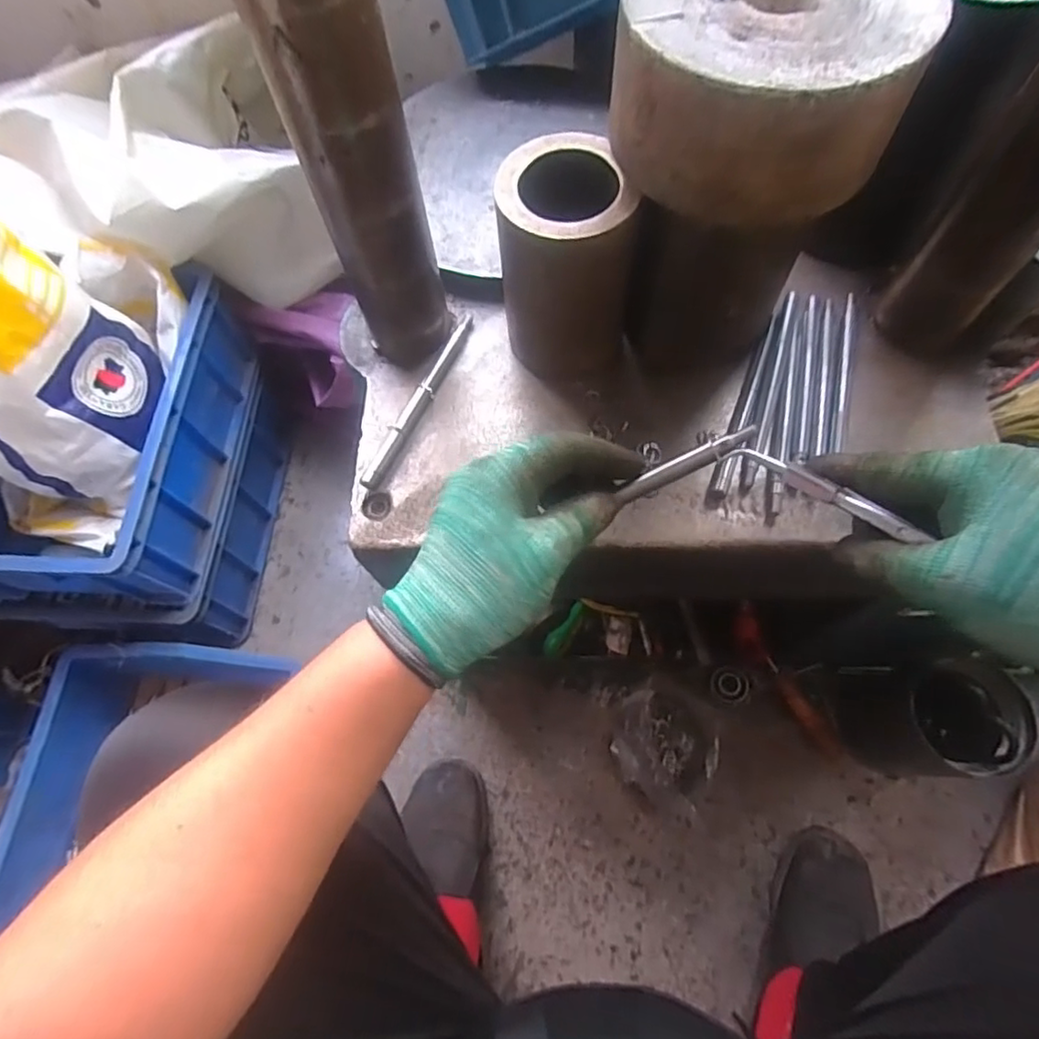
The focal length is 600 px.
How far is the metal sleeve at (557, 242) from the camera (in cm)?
41.7
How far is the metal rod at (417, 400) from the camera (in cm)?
44.6
